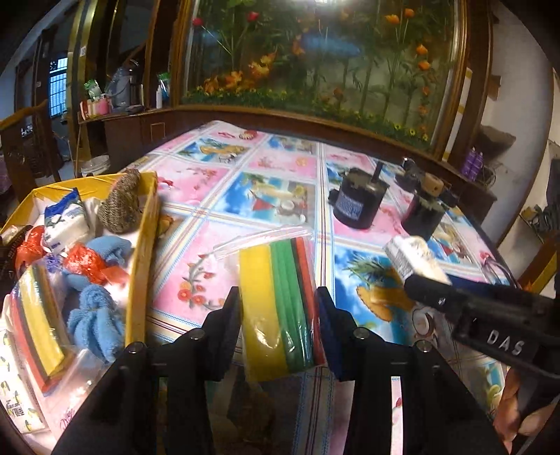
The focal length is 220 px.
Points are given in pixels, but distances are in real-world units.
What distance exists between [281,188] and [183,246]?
0.181 m

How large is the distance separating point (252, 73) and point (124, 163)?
1138 millimetres

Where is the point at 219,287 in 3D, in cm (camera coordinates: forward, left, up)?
(17.6, 5.1, -4.4)

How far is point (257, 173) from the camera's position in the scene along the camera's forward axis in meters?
0.360

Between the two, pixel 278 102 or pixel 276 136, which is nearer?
pixel 276 136

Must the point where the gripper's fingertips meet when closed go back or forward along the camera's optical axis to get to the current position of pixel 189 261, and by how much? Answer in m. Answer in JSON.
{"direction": "forward", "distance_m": 0.062}

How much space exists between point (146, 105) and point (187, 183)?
4.704ft

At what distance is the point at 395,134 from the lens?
1.129 metres

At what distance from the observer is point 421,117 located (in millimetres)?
1041

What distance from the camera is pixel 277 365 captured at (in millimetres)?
90

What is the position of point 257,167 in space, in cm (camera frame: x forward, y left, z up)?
(37.8, 4.0, 12.4)

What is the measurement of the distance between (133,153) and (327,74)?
4.629 ft

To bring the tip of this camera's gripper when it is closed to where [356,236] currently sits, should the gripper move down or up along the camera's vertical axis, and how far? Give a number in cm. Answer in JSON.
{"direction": "up", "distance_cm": 3.4}

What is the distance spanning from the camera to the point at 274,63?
0.981 meters

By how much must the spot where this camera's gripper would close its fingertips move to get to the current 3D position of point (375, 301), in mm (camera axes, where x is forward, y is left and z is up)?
(55, -93, -29)

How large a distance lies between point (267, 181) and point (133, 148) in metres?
1.434

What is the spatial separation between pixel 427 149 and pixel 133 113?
200.5 centimetres

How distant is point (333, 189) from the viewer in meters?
0.291

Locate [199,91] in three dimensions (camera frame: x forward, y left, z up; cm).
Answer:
(113.7, 53.8, 96.6)

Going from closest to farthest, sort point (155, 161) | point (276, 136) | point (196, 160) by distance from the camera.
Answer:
1. point (155, 161)
2. point (196, 160)
3. point (276, 136)

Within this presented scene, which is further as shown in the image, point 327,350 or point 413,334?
point 413,334

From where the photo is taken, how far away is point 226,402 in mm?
104

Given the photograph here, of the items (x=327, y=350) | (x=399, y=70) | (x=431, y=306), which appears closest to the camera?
(x=327, y=350)

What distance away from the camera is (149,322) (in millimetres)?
136

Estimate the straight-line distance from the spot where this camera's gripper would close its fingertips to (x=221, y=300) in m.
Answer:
0.062

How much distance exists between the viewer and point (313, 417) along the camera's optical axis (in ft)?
0.334

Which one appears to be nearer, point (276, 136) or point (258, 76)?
point (276, 136)
